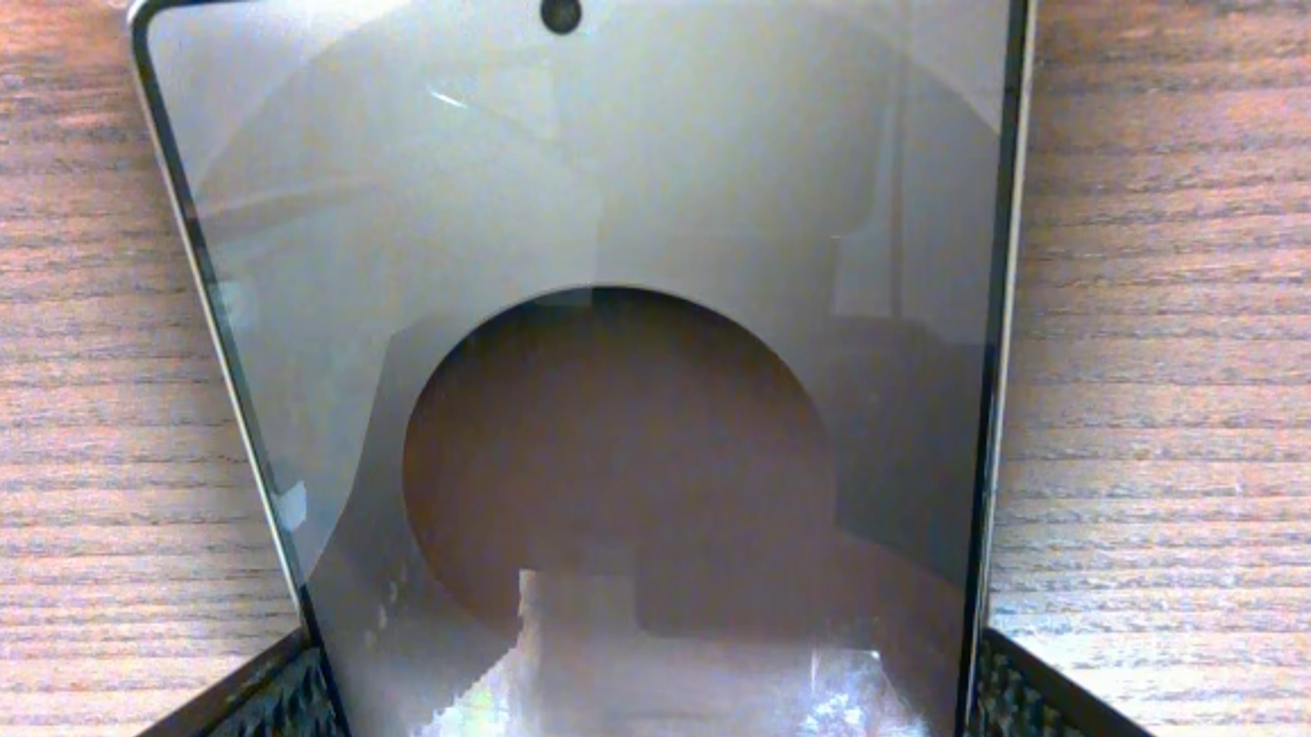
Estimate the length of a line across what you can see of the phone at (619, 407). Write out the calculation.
Physical size ≈ 8.4 cm
Edge pixels: (237, 407), (999, 407)
Apparent size = 999 - 237 = 762 px
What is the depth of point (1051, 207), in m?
0.07
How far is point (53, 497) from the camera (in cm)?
8.9
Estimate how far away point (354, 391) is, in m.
0.08
